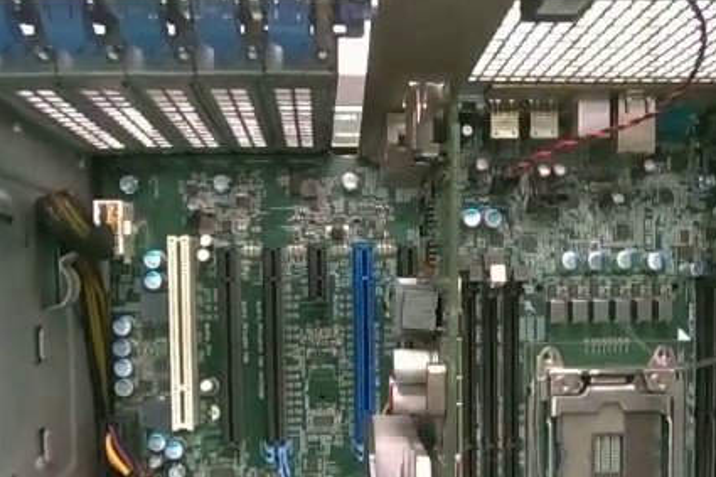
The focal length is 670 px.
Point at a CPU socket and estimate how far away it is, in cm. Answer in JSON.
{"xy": [607, 425], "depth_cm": 31.2}
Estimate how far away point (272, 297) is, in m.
0.300
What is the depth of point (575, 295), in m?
0.311
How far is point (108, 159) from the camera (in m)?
0.298
